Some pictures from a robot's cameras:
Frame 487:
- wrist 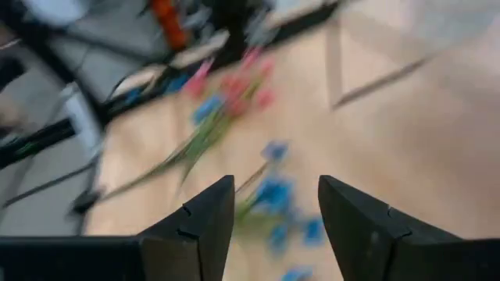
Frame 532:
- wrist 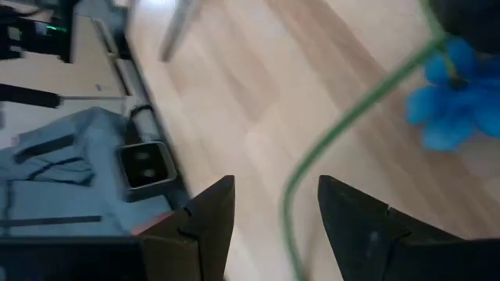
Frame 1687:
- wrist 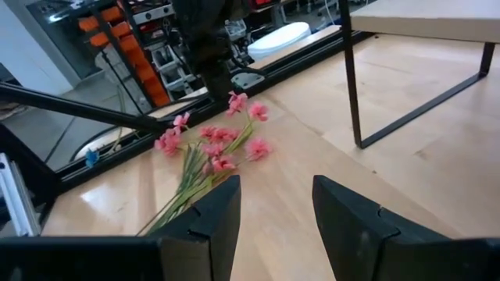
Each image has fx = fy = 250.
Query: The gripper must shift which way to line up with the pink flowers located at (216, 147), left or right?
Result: Left.
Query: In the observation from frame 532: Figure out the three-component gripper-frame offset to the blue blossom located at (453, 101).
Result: Right 57 mm; up 39 mm; back 13 mm.
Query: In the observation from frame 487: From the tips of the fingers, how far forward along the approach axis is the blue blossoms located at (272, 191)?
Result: 177 mm.
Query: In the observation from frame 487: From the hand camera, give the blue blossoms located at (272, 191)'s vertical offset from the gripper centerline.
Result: Down 114 mm.
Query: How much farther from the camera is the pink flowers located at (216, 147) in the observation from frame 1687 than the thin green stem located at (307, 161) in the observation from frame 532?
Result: 210 mm.
